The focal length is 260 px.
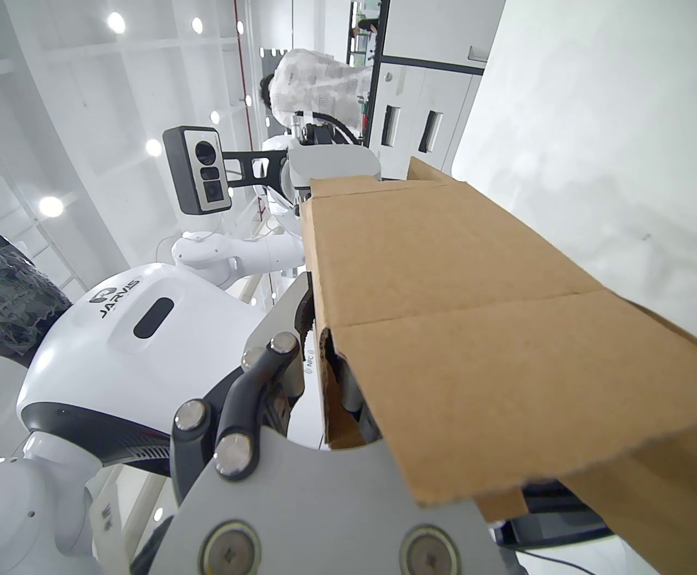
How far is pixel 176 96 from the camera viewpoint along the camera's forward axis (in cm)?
470.0

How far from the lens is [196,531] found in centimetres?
4.9

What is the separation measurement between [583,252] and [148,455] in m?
0.559

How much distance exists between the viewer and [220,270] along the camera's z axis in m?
0.588

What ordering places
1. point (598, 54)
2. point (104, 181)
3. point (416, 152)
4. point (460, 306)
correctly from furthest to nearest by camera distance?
point (104, 181) → point (416, 152) → point (598, 54) → point (460, 306)

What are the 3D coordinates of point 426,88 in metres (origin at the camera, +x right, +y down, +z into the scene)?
(0.278, -0.591, 0.780)

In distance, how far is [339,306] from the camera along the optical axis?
8.1cm

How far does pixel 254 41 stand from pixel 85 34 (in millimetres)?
3848

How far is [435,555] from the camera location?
4.3 centimetres

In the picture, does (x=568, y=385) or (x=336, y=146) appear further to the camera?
(x=336, y=146)

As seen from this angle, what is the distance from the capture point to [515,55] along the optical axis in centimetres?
37.6

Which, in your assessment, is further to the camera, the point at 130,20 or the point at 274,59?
the point at 274,59

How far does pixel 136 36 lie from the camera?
380.3 cm

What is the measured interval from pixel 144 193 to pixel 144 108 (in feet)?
4.646

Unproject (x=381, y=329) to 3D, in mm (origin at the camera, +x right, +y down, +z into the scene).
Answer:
(13, 15, 76)

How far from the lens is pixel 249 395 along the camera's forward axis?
0.072 m

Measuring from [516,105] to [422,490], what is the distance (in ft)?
1.659
